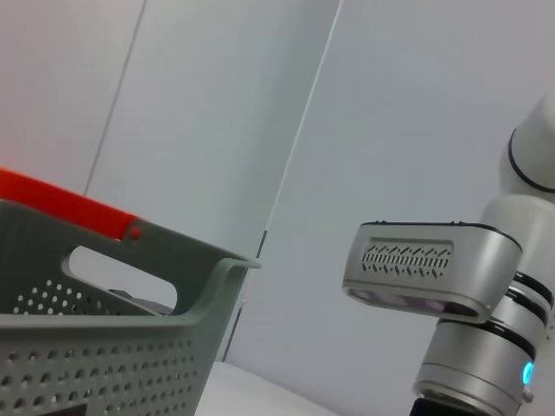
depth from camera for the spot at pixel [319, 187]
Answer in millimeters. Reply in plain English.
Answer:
From where the picture was taken, the spot at pixel [319, 187] is about 959 mm away.
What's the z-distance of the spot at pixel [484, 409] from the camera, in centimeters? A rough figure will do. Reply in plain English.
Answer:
The camera sees the spot at pixel [484, 409] at a depth of 35 cm.
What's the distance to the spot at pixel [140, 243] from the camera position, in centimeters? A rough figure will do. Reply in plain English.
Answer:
The spot at pixel [140, 243] appears at a camera distance of 49 cm.
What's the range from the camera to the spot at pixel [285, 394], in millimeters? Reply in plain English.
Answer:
The z-distance from the camera to the spot at pixel [285, 394] is 899 mm.
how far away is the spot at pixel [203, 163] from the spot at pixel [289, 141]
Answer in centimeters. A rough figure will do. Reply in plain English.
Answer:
In the real scene, the spot at pixel [289, 141] and the spot at pixel [203, 163] are separated by 22 cm, point to point.
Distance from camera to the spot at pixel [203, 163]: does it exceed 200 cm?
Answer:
No.
